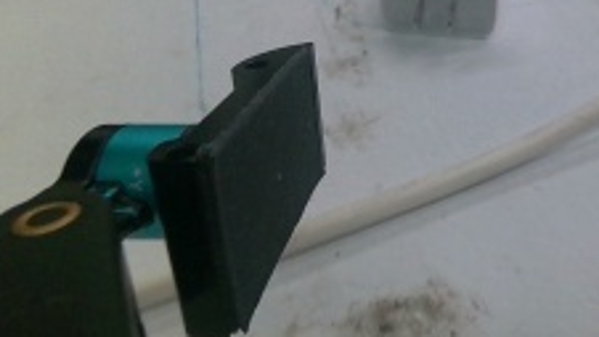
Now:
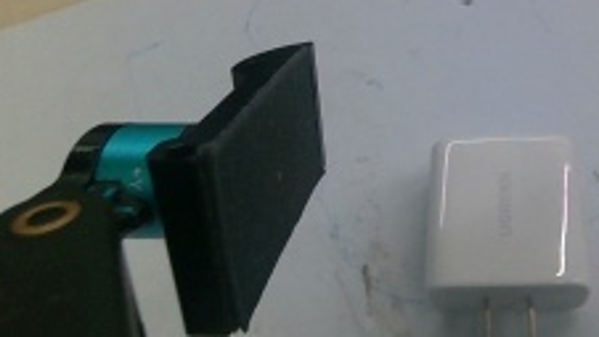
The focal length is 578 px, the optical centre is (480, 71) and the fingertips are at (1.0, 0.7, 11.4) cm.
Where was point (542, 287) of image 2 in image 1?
out of view
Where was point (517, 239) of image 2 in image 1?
out of view
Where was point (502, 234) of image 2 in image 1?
out of view
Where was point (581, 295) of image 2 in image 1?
[491, 11]
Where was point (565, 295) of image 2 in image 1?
[480, 8]
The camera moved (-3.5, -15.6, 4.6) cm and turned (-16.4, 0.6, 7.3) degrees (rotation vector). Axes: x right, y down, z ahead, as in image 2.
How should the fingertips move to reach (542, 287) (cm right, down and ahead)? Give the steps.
Match in image 1: out of view, so can't triangulate
Depth by eye ≈ 16.0 cm
Right of the camera = (x - centre x) * depth / focal length = (542 - 480) * 16.0 / 578 = 1.7 cm
Down from the camera = (y - centre y) * depth / focal length = (287 - 71) * 16.0 / 578 = 6.0 cm
Offset = (right, down, depth) - fingertips = (1.7, 6.0, 16.0) - (1.0, 0.7, 11.4) = (0.7, 5.3, 4.6) cm
Is that point where the fingertips would close? no
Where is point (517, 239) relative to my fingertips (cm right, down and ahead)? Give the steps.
Match in image 1: out of view, so can't triangulate
Depth by eye ≈ 16.7 cm
Right of the camera = (x - centre x) * depth / focal length = (517 - 480) * 16.7 / 578 = 1.1 cm
Down from the camera = (y - centre y) * depth / focal length = (239 - 71) * 16.7 / 578 = 4.9 cm
Offset = (right, down, depth) - fingertips = (1.1, 4.9, 16.7) - (1.0, 0.7, 11.4) = (0.1, 4.2, 5.3) cm
Is that point where the fingertips would close? no
